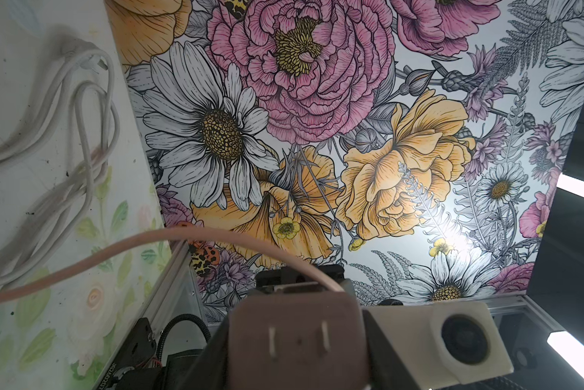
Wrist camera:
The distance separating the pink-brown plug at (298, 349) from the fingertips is 0.9 inches.
